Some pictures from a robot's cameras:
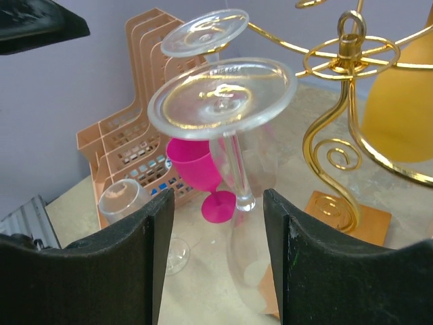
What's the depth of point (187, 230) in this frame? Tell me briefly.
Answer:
It's about 50.1cm away.
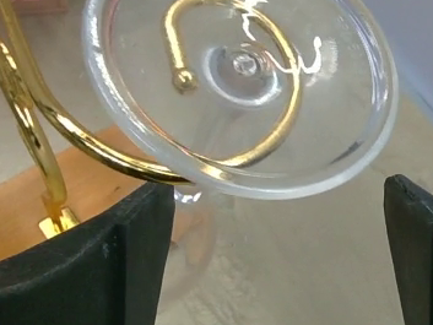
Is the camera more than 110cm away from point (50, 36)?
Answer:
no
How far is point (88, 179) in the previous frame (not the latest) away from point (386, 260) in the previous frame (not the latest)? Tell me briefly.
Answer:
Somewhere around 75.0cm.
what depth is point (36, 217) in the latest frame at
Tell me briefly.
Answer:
41.5cm, roughly.
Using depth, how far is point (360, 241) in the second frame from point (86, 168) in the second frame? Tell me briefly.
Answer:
Estimated: 26.3cm.
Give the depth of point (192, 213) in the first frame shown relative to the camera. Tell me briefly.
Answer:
Depth: 52.3cm.
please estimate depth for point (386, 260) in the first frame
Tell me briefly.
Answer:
Close to 4.4cm.
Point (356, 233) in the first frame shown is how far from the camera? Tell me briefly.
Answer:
Maybe 39.2cm.
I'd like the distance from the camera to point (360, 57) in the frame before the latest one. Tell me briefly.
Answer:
The camera is 16.6cm from point (360, 57) in the frame before the latest one.
